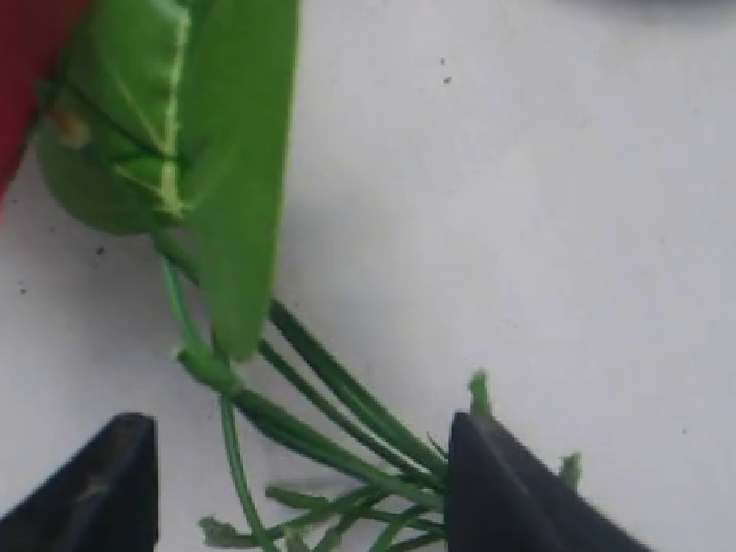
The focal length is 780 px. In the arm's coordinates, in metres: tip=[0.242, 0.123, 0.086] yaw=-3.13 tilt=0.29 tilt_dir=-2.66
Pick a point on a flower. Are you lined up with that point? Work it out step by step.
Flower: pixel (186, 153)
Going straight down, the gripper lands at: (210, 303)
Offset right in the image ≈ -0.016 m
Offset up in the image ≈ 0.048 m
Image right, in the arm's axes = (cos(yaw), sin(yaw)) = (cos(-3.13), sin(-3.13)) = (-1.000, -0.012)
Image up, in the arm's axes = (-sin(yaw), cos(yaw)) = (0.012, -1.000)
Move = offset right · image right + offset up · image up = -0.016 · (-1.000, -0.012) + 0.048 · (0.012, -1.000) = (0.017, -0.048) m
Goal = tip + move = (0.242, 0.123) + (0.017, -0.048) = (0.259, 0.075) m
Distance to move = √(0.017² + (-0.048)²) = 0.051 m
Lined up (within 0.02 m)? 0.051 ≥ 0.02, so no
